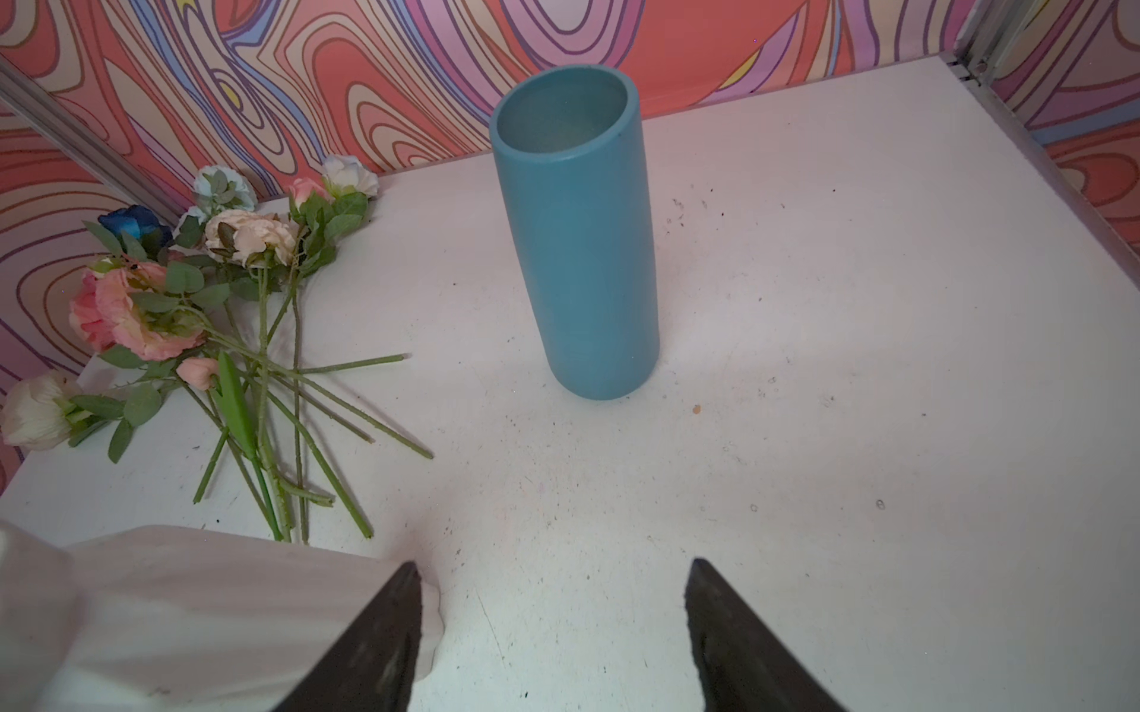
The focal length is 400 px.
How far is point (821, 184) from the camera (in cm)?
40.7
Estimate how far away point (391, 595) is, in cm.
7.8
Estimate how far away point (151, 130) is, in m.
0.61
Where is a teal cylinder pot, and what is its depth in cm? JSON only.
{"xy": [607, 334], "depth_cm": 27.1}
